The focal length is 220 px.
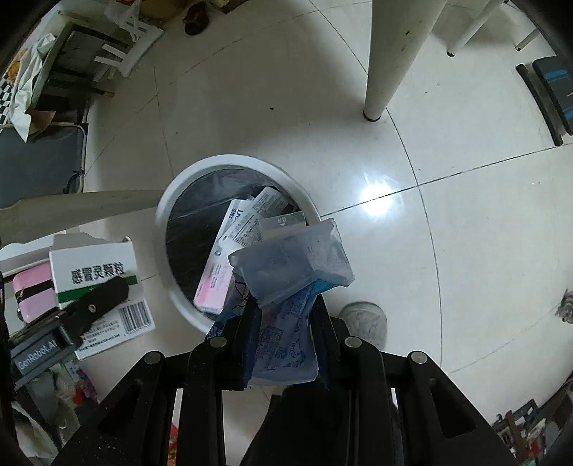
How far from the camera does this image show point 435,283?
44.9 centimetres

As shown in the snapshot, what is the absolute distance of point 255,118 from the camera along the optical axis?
475 mm

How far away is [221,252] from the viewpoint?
31.1cm

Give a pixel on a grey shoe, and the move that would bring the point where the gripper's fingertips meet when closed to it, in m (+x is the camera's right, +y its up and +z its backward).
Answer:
(365,318), offset (0.187, -0.139, -0.340)

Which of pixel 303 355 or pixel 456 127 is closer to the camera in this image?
pixel 303 355

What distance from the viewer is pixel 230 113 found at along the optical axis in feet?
1.592

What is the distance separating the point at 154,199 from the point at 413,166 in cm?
63.9

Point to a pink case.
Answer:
(32, 293)

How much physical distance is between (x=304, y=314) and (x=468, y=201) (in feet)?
1.760

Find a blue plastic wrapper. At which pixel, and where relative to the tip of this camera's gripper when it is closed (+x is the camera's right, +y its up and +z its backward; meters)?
(290,286), offset (0.002, 0.016, 0.025)

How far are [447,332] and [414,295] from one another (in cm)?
18.7

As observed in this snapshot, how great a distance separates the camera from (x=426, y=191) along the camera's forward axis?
41.7 centimetres

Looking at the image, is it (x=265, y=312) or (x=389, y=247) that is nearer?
(x=265, y=312)

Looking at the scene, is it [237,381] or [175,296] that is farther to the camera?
[175,296]

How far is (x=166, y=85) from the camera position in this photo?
507 millimetres

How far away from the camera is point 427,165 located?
403 mm

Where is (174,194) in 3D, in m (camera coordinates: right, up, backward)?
(-0.154, 0.069, -0.274)

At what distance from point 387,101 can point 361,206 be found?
0.773 feet

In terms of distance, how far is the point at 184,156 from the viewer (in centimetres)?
54.1

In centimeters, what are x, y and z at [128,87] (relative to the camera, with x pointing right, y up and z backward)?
(-63.6, 63.5, -54.7)
